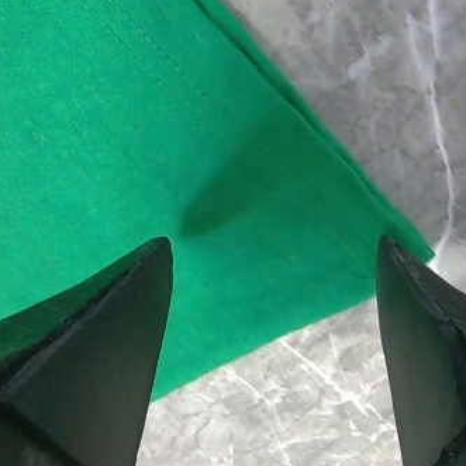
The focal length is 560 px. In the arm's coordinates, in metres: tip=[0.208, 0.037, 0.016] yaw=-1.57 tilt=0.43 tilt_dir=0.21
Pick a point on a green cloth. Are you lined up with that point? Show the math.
Green cloth: pixel (49, 100)
Spot straight below the gripper: (276, 235)
Offset right in the image ≈ -0.059 m
Offset up in the image ≈ 0.039 m
Image right, in the arm's axes = (cos(yaw), sin(yaw)) = (cos(-1.57), sin(-1.57)) = (0.001, -1.000)
Image up, in the arm's axes = (-sin(yaw), cos(yaw)) = (1.000, 0.001)
Move = offset right × image right + offset up × image up = -0.059 × (0.001, -1.000) + 0.039 × (1.000, 0.001) = (0.039, 0.059) m
New position = tip + move = (0.208, 0.037) + (0.039, 0.059) = (0.247, 0.096) m
Distance to move = √(0.039² + 0.059²) = 0.071 m
Lined up (within 0.02 m)? 0.071 ≥ 0.02, so no
